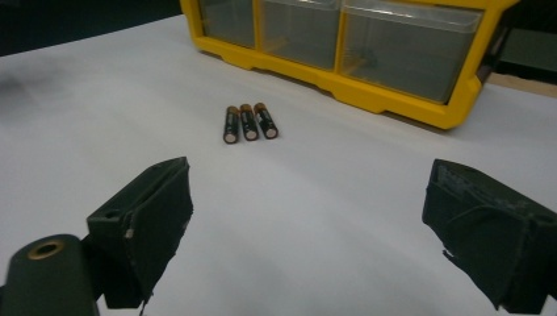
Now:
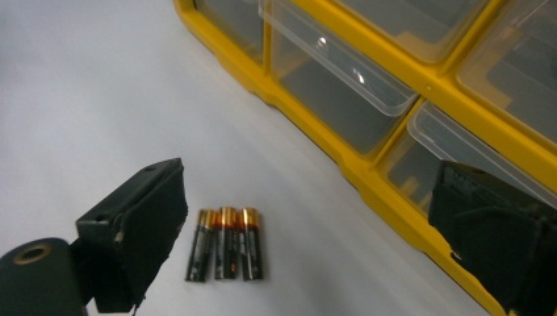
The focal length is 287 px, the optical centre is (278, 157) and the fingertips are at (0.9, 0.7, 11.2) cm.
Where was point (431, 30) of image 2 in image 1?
out of view
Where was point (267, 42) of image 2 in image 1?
[257, 24]
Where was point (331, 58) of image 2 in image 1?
out of view
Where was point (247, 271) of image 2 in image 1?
[267, 133]
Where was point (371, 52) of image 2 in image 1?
out of view
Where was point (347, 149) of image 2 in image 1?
[321, 71]
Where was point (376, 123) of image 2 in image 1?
[329, 31]
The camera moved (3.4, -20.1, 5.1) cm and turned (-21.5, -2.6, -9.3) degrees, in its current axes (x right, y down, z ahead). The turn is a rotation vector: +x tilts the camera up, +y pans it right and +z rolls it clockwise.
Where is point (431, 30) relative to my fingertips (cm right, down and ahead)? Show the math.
Match in image 1: out of view, so can't triangulate
Depth ≈ 12.3 cm
Right of the camera ≈ 6.7 cm
Down from the camera ≈ -5.5 cm
Offset = (right, down, depth) − fingertips = (6.7, -5.5, 12.3) − (0.9, 0.7, 11.2) = (5.8, -6.2, 1.1) cm
Is that point where the fingertips would close? no
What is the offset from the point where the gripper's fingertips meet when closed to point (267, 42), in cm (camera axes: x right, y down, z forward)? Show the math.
Match in image 1: (257, 24)
Lens distortion: small
Without the rotation = (257, 24) rotated by (21.5, 2.6, 9.3) degrees = (305, -145)
Disparity in y = -145 − 42 = -187 px
Pixels from centre = -145 − 157 = -302 px
Depth = (focal length × move down − pixels from centre × move ahead) ÷ disparity = (287 × (-20.1) − (-302) × 5.1) ÷ (-187) = (-5768.7 − (-1540.2)) ÷ (-187) = -4228.5 ÷ (-187) = 22.6 cm
Right of the camera = (x − centre x) × depth ÷ focal length = (267 − 278) × 22.6 ÷ 287 = -0.9 cm
Down from the camera = (y − centre y) × depth ÷ focal length = (42 − 157) × 22.6 ÷ 287 = -9.1 cm
Offset = (right, down, depth) − fingertips = (-0.9, -9.1, 22.6) − (0.9, 0.7, 11.2) = (-1.8, -9.8, 11.4) cm
Is that point where the fingertips would close? no
